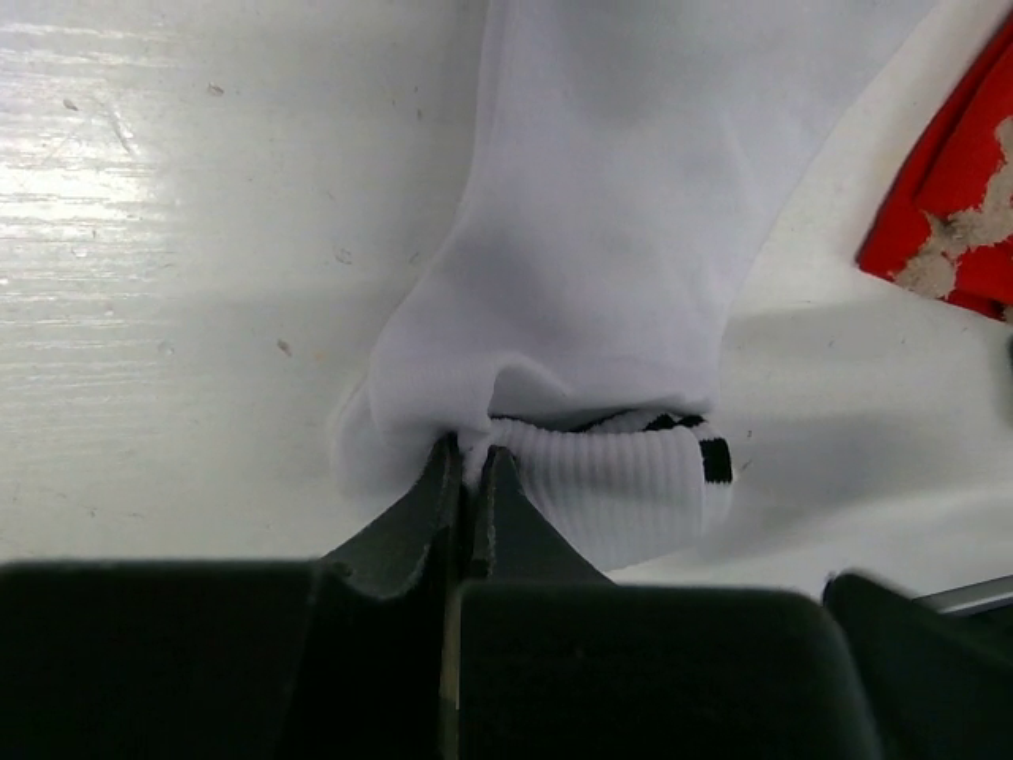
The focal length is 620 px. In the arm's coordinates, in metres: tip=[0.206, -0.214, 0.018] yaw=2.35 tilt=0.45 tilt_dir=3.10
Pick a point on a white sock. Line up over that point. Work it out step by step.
White sock: at (649, 133)
Where the gripper would land: (464, 426)
Offset right in the picture ≈ 0.040 m
Offset up in the picture ≈ 0.070 m
Picture right, in the arm's axes = (cos(yaw), sin(yaw)) = (cos(2.35), sin(2.35)) = (-0.703, 0.711)
Picture up, in the arm's axes = (-sin(yaw), cos(yaw)) = (-0.711, -0.703)
Move = offset right × picture right + offset up × picture up = 0.040 × (-0.703, 0.711) + 0.070 × (-0.711, -0.703) = (-0.078, -0.021) m
Target = tip + move = (0.206, -0.214) + (-0.078, -0.021) = (0.128, -0.235) m
Distance to move = √((-0.078)² + (-0.021)²) = 0.081 m
Already lined up (within 0.02 m)? 0.081 ≥ 0.02, so no
